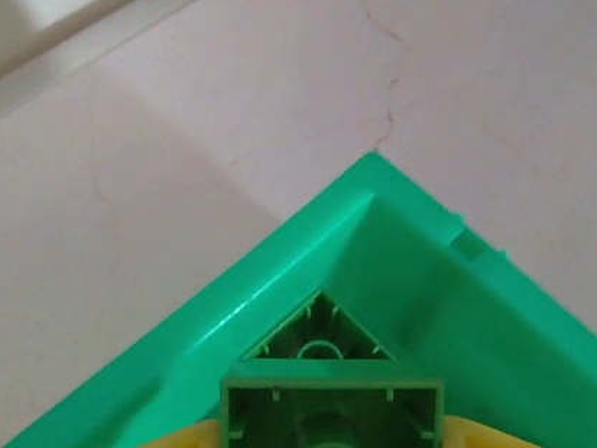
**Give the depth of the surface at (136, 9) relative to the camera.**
around 0.288 metres

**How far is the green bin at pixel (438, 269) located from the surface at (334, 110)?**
around 0.126 metres

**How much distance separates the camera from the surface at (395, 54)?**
around 0.263 metres

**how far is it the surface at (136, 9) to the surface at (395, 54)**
around 0.131 metres

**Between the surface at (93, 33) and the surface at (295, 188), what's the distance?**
around 0.135 metres

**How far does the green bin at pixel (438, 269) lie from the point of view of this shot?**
around 0.139 metres

